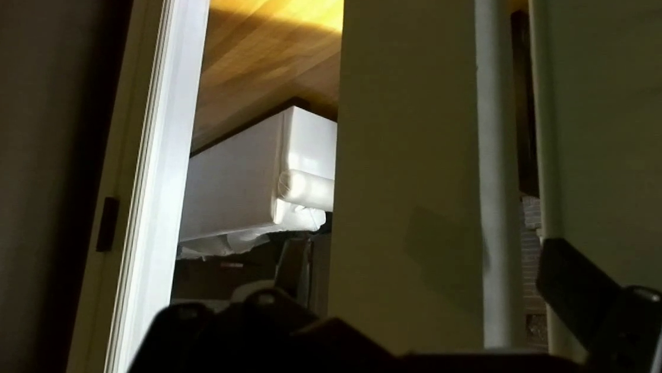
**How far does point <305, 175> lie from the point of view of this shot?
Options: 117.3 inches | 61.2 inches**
117.3 inches

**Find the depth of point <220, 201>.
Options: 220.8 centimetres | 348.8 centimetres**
348.8 centimetres

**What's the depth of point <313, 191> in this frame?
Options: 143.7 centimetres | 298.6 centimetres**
298.6 centimetres

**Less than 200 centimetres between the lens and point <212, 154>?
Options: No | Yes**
No

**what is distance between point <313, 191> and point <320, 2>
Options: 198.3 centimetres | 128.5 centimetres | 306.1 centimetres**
128.5 centimetres

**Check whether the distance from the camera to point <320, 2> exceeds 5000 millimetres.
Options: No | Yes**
No

